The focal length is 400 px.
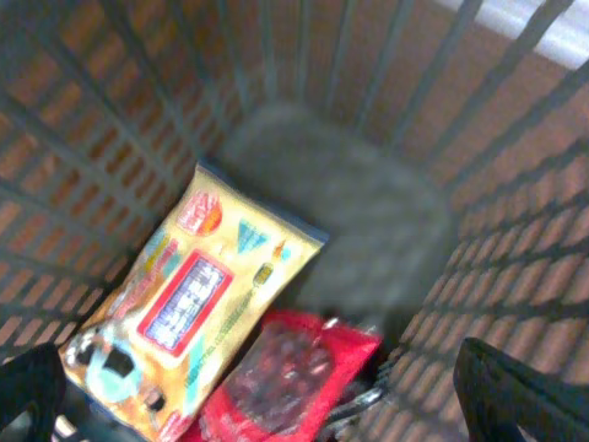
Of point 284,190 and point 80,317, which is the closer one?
point 80,317

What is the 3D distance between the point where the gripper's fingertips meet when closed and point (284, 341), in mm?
206

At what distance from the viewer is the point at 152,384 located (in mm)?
309

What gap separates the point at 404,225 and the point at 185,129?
0.689 ft

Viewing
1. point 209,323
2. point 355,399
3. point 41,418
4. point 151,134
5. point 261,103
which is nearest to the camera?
point 41,418

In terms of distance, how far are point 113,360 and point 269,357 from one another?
5.13 inches

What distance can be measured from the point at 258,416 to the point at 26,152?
0.721ft

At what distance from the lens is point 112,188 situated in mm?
268

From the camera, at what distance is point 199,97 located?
29.9cm

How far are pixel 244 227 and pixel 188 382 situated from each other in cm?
13.4

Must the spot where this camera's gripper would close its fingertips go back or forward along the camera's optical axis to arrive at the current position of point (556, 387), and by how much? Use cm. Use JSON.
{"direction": "back", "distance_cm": 2.2}

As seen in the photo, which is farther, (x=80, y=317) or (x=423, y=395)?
(x=80, y=317)

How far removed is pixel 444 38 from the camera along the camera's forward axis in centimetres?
24.8

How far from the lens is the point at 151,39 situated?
22.7 centimetres

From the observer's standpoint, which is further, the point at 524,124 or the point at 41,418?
the point at 524,124

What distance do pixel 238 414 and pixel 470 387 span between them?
227 millimetres

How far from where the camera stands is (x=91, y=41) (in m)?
0.193

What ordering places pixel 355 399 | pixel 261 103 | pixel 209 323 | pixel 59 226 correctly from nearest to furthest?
1. pixel 59 226
2. pixel 355 399
3. pixel 209 323
4. pixel 261 103

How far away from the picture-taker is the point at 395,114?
0.328m

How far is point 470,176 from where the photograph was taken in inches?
12.79

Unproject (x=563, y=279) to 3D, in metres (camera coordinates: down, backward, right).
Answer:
(0.028, -0.201, 0.129)

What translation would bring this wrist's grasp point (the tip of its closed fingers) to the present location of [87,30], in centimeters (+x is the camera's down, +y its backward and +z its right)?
(-12.8, -9.3, -9.3)

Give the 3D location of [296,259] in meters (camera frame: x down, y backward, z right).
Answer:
(0.033, -0.340, 0.001)

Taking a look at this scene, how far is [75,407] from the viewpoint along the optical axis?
31.7 cm

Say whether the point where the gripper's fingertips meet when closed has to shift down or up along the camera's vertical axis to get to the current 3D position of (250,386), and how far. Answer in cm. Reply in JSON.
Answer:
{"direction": "down", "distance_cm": 8.5}

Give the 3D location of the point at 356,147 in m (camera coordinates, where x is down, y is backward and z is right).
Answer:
(-0.069, -0.383, 0.058)

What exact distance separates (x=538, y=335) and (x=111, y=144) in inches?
10.08
